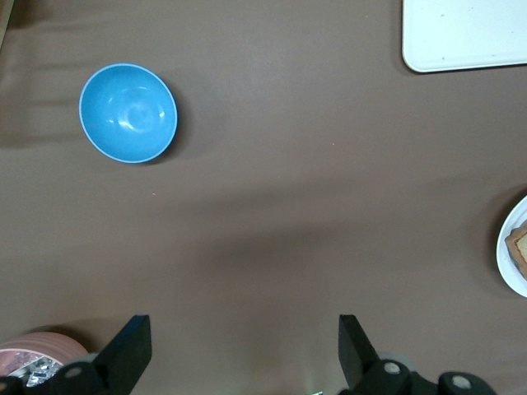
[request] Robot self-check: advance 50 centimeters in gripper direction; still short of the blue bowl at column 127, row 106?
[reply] nope
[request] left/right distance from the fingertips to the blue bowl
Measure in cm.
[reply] 20.1 centimeters to the left
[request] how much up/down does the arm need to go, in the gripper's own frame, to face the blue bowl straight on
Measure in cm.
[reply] 17.7 centimeters up
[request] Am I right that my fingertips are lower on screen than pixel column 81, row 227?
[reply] yep
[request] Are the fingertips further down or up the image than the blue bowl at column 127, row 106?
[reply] down
